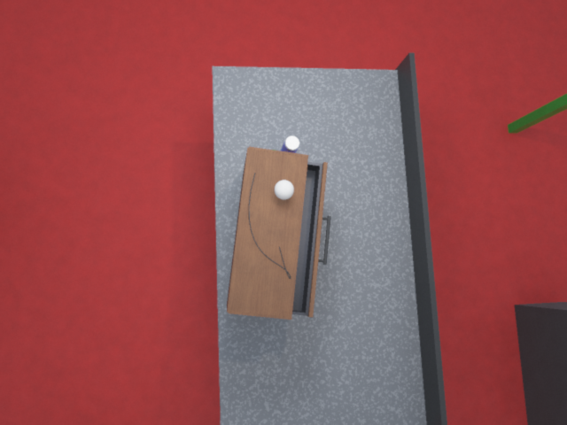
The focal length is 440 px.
Question: Estimate depth: the ball at x=283, y=189. Give it in feet. Answer in JSON.
Answer: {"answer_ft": 4}

Question: Between the point at x=355, y=140 and the point at x=291, y=164, which is at greater depth? Answer in JSON.
Answer: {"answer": "point at x=355, y=140"}

Question: What distance separates the point at x=199, y=233 from the camera? Give it in feet. Answer in JSON.
Answer: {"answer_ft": 7}

Question: I want to know how far the point at x=248, y=232 is from the camera. Give it in feet. Answer in JSON.
Answer: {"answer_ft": 4}

